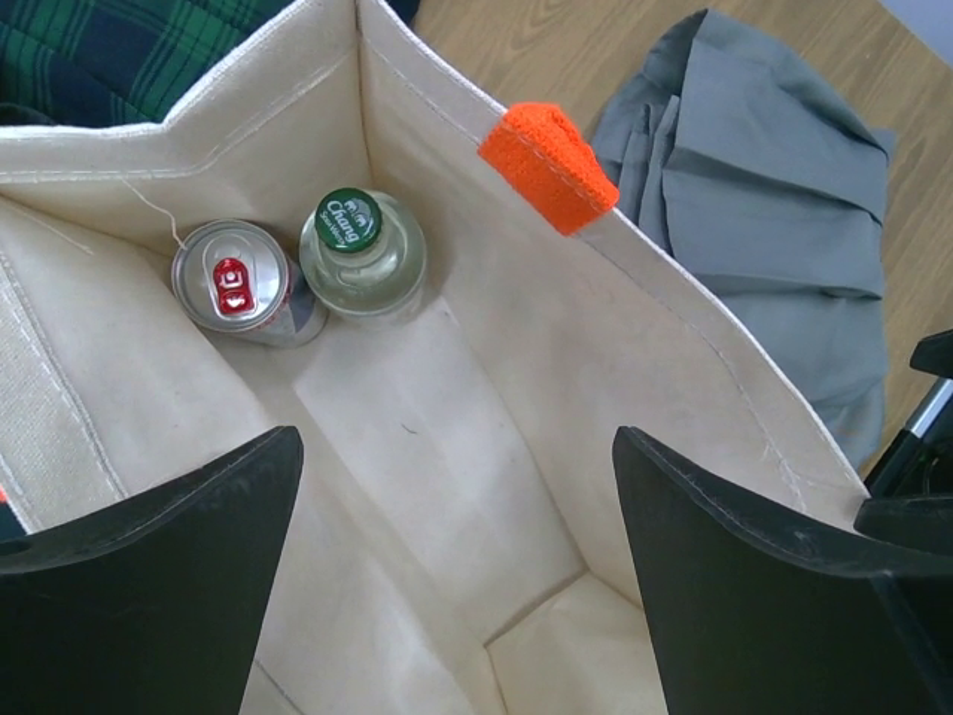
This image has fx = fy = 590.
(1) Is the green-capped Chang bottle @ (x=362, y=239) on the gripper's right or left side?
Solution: The answer is left.
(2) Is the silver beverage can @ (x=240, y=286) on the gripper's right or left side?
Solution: The answer is left.
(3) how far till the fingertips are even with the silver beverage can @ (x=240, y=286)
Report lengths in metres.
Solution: Approx. 0.118 m.
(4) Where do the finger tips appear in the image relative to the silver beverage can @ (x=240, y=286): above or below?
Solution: In the image, the finger tips are below the silver beverage can @ (x=240, y=286).
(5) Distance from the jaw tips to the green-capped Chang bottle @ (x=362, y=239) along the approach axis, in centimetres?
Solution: Looks like 11.0 cm.
